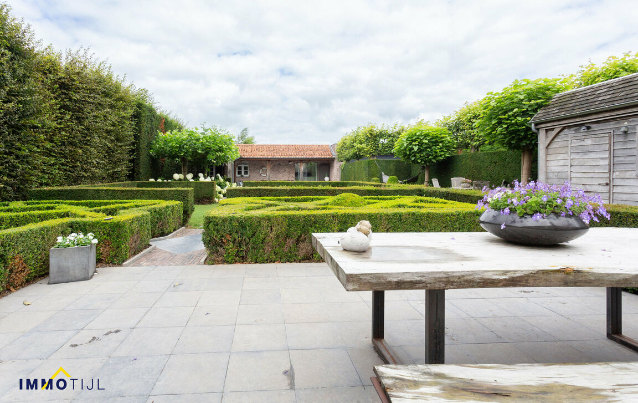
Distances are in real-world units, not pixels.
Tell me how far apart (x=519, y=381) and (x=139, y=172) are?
1556cm

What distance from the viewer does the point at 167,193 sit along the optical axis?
9.13 meters

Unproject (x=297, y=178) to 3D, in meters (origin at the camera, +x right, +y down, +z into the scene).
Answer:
(-1.94, -2.06, 28.19)

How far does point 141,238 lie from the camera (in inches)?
205

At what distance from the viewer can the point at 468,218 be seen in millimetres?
5000

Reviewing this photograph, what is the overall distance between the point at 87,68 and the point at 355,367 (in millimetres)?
12635

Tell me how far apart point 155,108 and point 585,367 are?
1835cm

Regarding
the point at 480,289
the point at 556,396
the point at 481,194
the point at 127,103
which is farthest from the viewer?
the point at 127,103

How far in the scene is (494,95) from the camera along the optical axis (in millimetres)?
10242

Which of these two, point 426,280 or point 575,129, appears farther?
point 575,129

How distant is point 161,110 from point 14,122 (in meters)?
13.2

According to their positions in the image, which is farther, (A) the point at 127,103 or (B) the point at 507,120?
(A) the point at 127,103

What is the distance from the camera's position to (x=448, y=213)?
498 cm

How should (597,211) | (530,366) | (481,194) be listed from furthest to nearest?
1. (481,194)
2. (597,211)
3. (530,366)

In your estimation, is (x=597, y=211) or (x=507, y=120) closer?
(x=597, y=211)

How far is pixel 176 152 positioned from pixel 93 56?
4544 millimetres

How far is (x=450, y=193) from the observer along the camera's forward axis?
8.52 meters

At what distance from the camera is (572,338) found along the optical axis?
7.91 ft

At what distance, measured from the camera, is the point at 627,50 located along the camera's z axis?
1083 centimetres

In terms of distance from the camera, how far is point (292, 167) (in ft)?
91.7

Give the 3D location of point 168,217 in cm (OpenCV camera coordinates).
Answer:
(-320, 34, 675)

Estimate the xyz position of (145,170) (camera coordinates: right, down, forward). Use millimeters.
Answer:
(-7952, -1425, 14641)

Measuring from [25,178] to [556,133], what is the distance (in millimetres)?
12793
